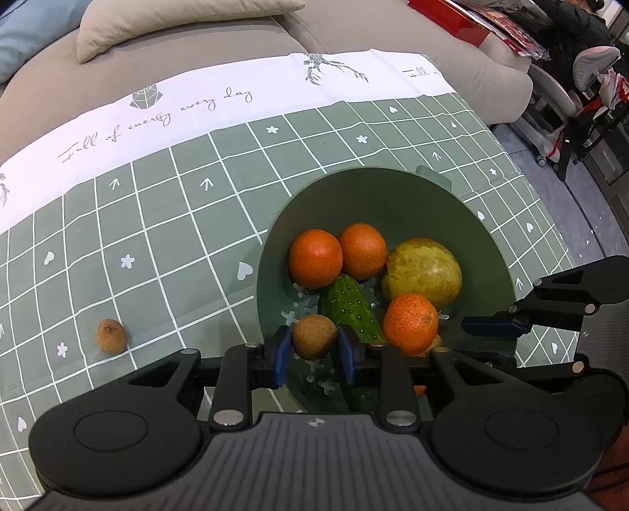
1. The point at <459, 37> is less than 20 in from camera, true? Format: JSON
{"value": false}
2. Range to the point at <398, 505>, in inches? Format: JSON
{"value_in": 1.3}
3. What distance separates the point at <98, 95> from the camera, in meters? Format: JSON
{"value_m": 0.291}
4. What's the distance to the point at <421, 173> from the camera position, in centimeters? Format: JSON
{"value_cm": 21.4}
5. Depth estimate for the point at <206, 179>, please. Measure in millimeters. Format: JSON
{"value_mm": 266}
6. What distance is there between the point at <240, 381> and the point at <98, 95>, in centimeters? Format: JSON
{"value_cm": 46.5}
